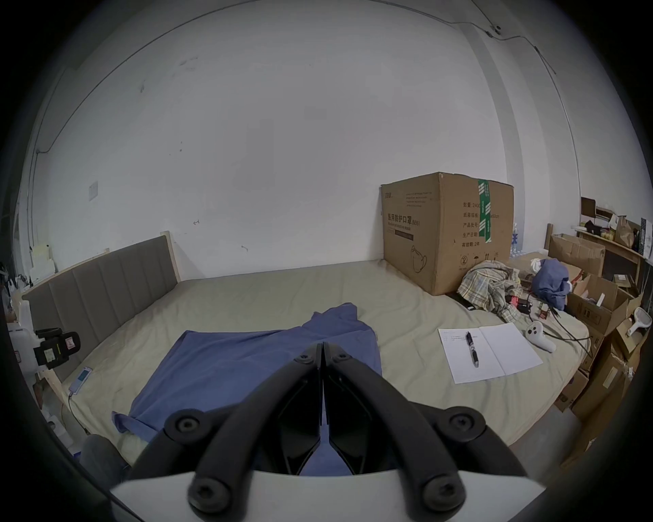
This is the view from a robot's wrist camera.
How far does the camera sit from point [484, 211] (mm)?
632 millimeters

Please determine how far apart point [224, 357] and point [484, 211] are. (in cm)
109.1 centimeters

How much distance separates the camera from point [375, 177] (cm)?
114.4 centimeters

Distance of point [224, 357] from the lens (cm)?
44.8 centimeters

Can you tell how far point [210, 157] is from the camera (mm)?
999 millimeters

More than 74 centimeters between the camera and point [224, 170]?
yes

